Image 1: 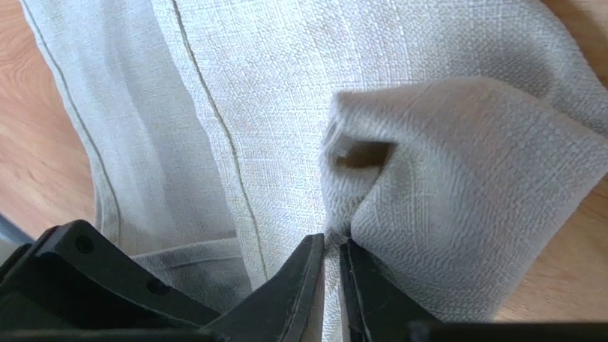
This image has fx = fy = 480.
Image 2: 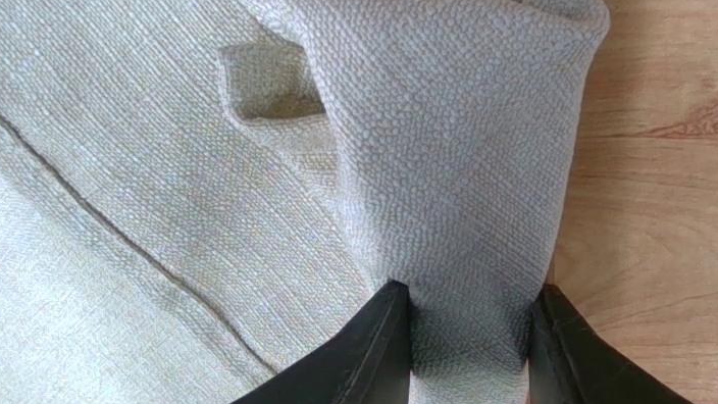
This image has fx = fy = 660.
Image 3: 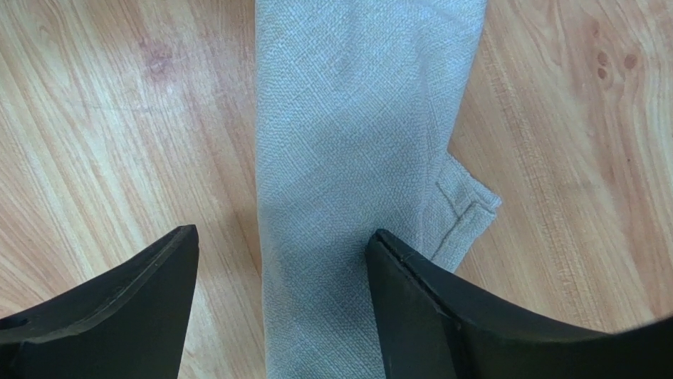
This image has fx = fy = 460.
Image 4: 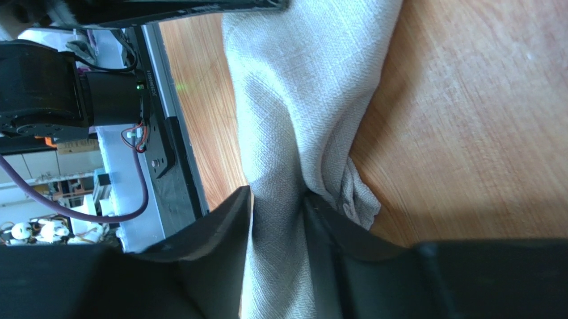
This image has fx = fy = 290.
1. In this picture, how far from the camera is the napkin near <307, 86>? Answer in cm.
11.5 centimetres from the camera.
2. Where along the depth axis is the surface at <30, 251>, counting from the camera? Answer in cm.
The camera is 3.4 centimetres from the surface at <30, 251>.
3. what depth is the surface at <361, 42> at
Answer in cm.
That's 10.4 centimetres.
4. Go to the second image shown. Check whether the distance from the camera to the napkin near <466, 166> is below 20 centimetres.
Yes.
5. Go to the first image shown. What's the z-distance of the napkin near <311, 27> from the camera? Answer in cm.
Depth: 13.8 centimetres.
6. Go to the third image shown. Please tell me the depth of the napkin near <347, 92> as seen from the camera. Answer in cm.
It's roughly 14.3 centimetres from the lens.
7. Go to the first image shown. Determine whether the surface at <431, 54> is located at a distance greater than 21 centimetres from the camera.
No.
